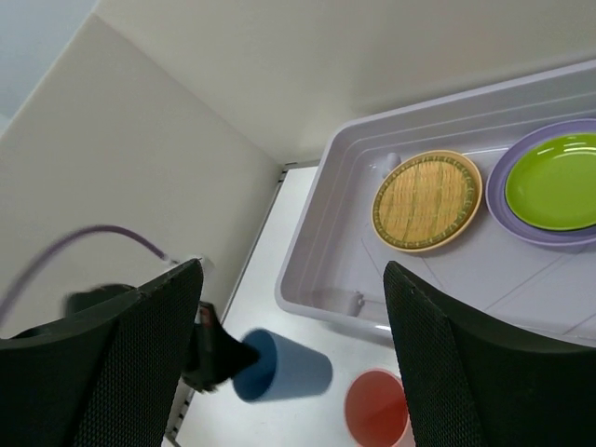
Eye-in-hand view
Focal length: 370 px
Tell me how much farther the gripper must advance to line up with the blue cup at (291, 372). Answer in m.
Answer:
0.069
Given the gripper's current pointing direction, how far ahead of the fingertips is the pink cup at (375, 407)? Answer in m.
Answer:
0.037
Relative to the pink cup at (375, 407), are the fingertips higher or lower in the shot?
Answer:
higher
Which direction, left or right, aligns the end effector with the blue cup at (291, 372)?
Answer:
left
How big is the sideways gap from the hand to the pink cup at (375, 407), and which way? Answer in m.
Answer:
0.095 right
